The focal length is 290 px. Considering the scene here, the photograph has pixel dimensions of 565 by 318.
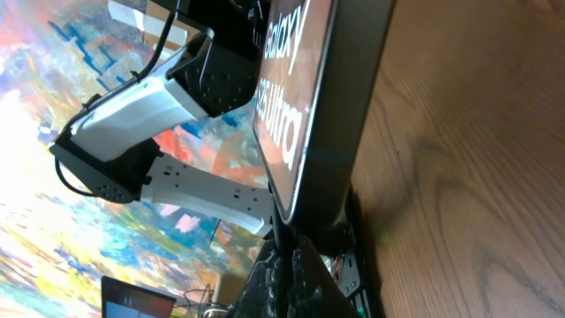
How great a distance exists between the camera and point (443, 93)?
434 millimetres

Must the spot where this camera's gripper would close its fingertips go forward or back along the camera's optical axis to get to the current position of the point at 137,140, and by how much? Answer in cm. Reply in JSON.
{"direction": "forward", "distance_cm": 21.7}

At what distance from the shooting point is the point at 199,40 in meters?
0.238

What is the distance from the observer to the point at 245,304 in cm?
6.0

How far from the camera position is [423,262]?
0.358 meters

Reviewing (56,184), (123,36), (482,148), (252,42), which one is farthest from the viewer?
(56,184)

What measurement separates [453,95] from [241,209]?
0.351m

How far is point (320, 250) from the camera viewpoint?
47.6 cm

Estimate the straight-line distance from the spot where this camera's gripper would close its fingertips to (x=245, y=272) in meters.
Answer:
1.645

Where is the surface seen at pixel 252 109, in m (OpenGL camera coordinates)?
(-0.093, 0.166, -0.988)

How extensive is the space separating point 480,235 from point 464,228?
0.069 ft

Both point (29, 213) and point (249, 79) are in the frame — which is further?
point (29, 213)

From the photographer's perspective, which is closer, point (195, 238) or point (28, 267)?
point (195, 238)

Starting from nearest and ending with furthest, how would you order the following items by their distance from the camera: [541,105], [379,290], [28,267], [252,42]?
1. [252,42]
2. [541,105]
3. [379,290]
4. [28,267]

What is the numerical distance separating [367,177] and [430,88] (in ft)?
0.624

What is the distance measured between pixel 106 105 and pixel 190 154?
2.734 ft

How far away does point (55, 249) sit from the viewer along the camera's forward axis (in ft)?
5.053

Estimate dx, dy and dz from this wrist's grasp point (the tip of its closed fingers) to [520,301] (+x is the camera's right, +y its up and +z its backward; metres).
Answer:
(0.210, -0.091, -0.153)

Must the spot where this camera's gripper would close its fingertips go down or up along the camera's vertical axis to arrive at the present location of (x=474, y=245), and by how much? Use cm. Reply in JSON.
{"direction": "down", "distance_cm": 5.9}

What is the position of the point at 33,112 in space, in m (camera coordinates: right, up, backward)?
(-0.883, 0.161, -1.018)

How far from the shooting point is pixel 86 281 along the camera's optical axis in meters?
1.716

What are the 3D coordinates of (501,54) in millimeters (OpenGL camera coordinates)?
(279, 130, -357)

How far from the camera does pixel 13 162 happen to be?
1166 millimetres

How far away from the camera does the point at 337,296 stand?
0.061 meters

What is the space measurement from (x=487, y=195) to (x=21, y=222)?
6.190ft

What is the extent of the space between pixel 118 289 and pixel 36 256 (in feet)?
2.003
